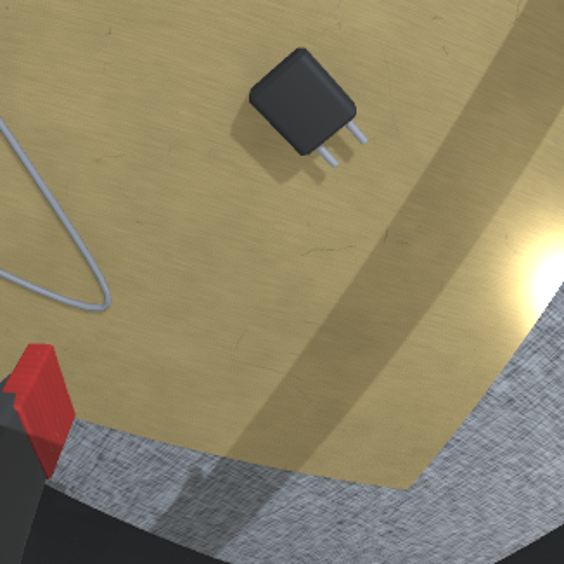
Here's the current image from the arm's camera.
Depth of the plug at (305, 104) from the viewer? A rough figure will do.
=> 10 inches
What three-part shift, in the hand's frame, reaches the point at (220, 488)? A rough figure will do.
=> 3 inches to the left / 13 inches down / 8 inches forward
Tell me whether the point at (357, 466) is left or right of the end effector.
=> right
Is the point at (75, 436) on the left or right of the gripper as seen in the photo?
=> left
